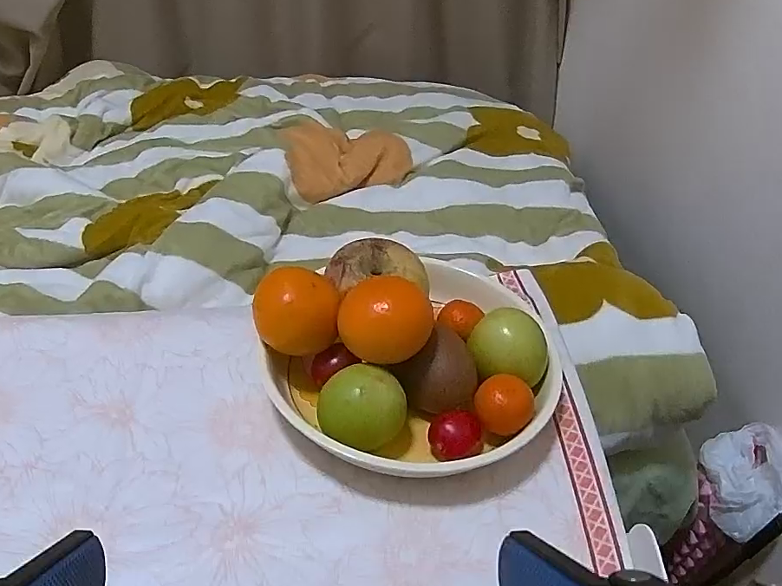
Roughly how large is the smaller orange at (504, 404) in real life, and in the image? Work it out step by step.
True size ≈ 3.6 cm
Endpoints: (486, 380), (522, 428)
Size in pixels = sqrt((522 - 486)^2 + (428 - 380)^2) = 60 px
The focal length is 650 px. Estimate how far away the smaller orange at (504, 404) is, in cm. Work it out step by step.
Depth = focal length * true size / size in pixels = 650 * 3.6 / 60 = 39.0 cm
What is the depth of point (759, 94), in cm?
64.0
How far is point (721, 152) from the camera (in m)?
0.75
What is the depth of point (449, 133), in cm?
106.0
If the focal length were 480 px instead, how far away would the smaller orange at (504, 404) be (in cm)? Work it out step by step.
Depth = focal length * true size / size in pixels = 480 * 3.6 / 60 = 28.8 cm
